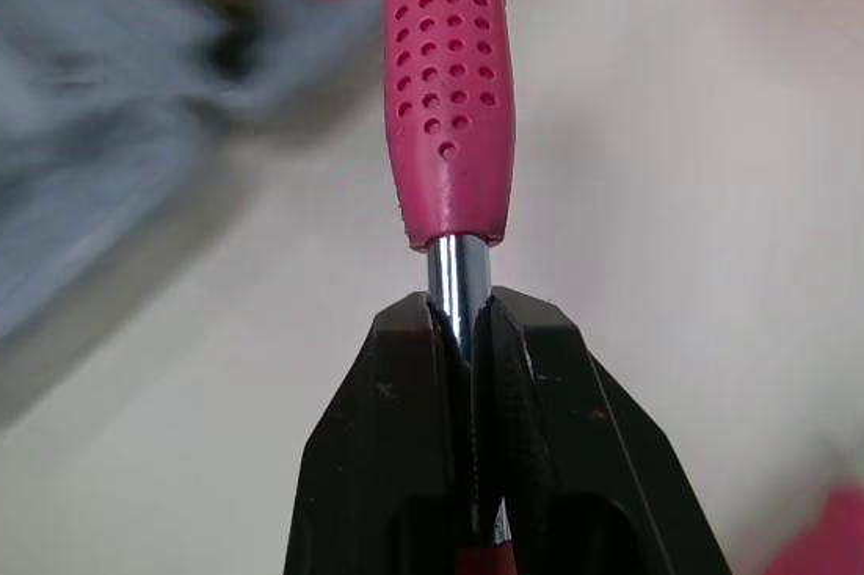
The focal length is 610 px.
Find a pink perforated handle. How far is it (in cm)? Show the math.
Pixel: (447, 72)
Opposite edges: (385, 67), (509, 62)
Span in pixels = √((509 - 385)² + (67 - 62)²) = 124 px
Physical span ≈ 2.1 cm
Distance from the camera = focal length · physical span / span in pixels = 610 · 2.1 / 124 = 10.3 cm
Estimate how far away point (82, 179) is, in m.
0.181
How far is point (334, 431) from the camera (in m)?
0.067
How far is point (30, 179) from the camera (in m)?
0.181
